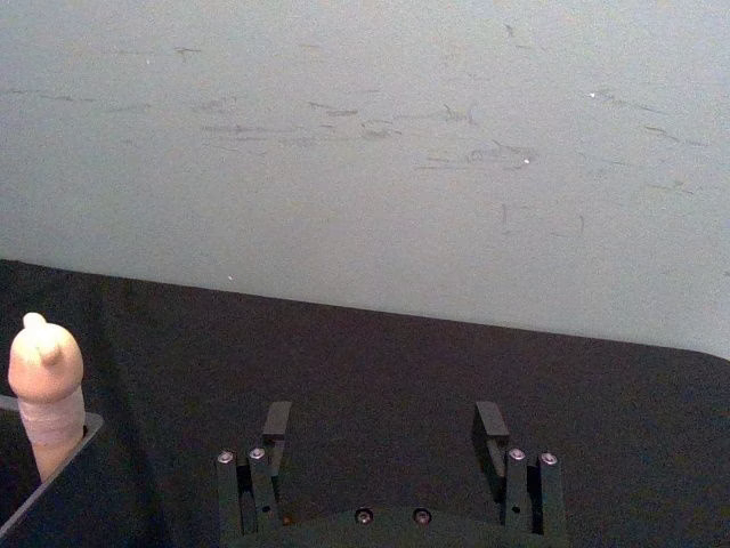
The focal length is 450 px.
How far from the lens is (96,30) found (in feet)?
1.174

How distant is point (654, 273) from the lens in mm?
389

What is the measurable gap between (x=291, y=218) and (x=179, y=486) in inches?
9.16

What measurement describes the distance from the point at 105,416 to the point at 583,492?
31.6 centimetres

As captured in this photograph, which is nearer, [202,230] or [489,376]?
[489,376]

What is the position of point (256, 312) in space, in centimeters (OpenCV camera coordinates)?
(-9.9, 3.5, 41.9)

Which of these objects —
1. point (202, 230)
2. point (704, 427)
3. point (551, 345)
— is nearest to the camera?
point (704, 427)

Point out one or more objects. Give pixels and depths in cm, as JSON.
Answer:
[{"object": "spoon handle", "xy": [45, 389], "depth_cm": 11.8}]

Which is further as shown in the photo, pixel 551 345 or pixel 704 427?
pixel 551 345

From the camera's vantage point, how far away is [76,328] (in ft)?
1.267

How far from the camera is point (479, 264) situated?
0.404 meters

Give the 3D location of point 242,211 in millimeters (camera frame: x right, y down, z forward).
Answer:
(-111, -58, 414)

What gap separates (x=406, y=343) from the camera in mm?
392

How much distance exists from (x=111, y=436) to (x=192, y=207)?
0.700 feet

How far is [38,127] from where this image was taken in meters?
0.407

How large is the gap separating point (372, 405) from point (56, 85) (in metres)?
0.381

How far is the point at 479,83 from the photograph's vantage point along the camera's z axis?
0.334 meters

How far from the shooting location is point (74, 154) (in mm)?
414
